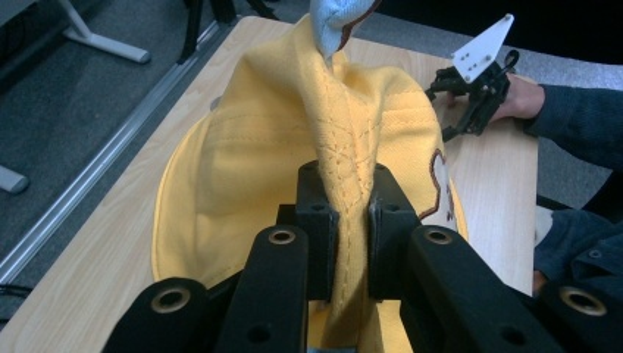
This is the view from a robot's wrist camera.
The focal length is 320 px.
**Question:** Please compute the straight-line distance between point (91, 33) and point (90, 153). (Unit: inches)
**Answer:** distance from point (91, 33) to point (90, 153) is roughly 28.3 in

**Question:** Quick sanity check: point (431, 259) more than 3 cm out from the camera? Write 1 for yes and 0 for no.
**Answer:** 1

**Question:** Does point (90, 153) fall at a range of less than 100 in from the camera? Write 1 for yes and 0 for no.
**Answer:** 1

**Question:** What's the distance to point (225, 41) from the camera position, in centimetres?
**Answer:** The camera is separated from point (225, 41) by 65.4 cm.

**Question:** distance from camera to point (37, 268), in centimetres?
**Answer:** From the viewpoint of this photo, point (37, 268) is 105.8 cm away.

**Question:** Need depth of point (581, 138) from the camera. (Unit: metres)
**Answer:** Relative to the camera, point (581, 138) sits at a depth of 0.471 m.

